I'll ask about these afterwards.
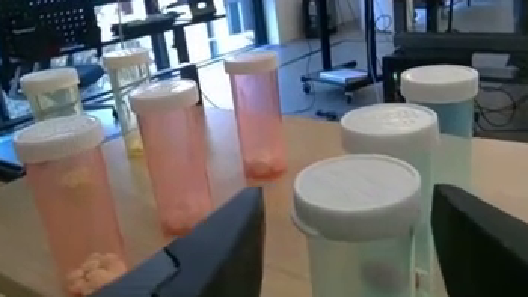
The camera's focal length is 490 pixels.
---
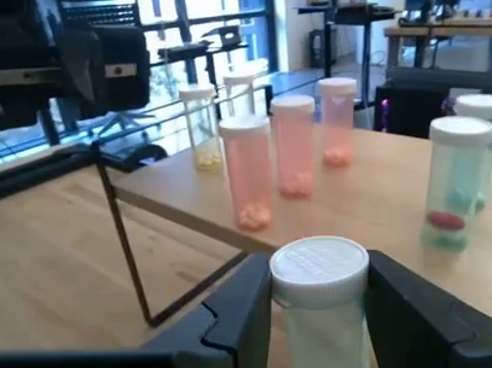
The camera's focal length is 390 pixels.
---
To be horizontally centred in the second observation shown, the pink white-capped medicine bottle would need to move left.
